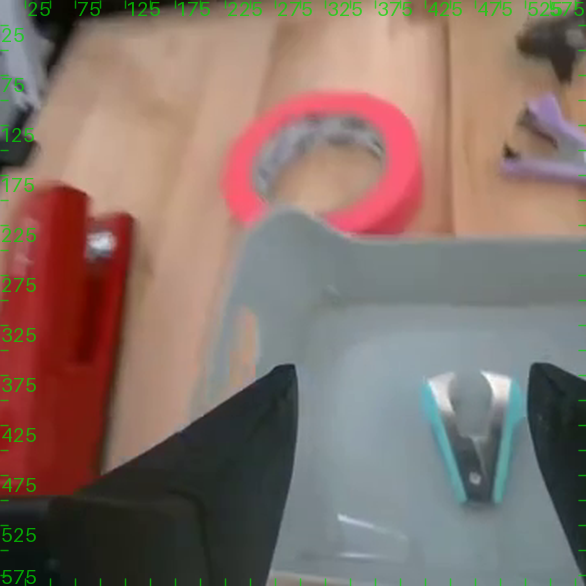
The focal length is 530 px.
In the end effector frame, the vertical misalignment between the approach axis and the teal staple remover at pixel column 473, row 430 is 86 millimetres down.
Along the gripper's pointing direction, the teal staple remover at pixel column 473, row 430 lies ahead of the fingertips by 108 millimetres.
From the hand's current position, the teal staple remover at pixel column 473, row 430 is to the right.
